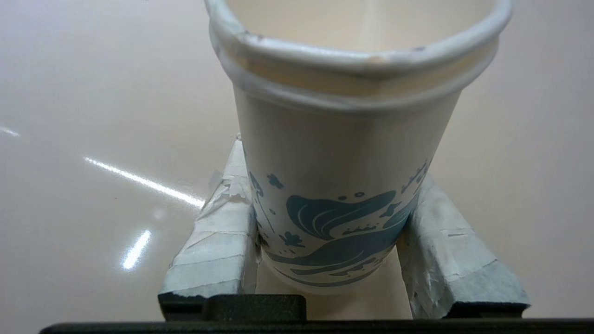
<question>More than 30 centimeters between the camera and the point at x=116, y=311?</question>
<answer>no</answer>
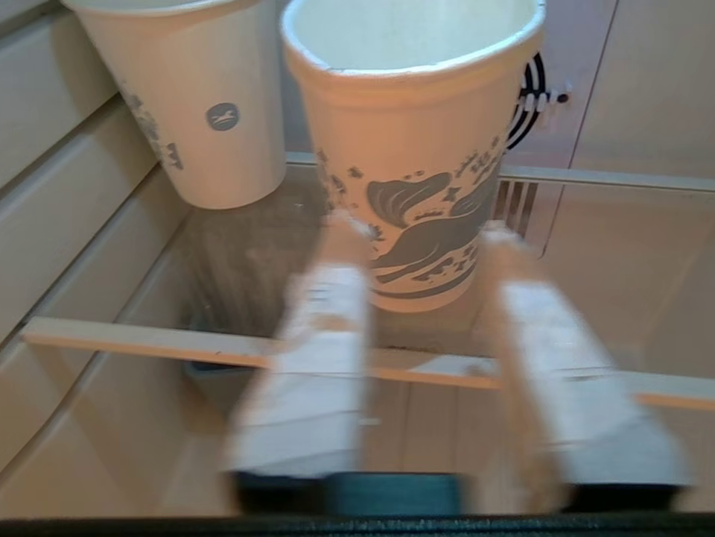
<question>More than 20 centimeters between the camera and the point at x=91, y=225?</question>
<answer>yes</answer>
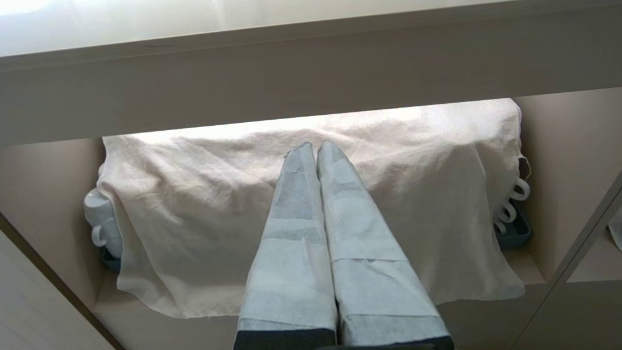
<question>More than 40 centimeters between the camera and the point at x=174, y=234?</question>
<answer>yes</answer>
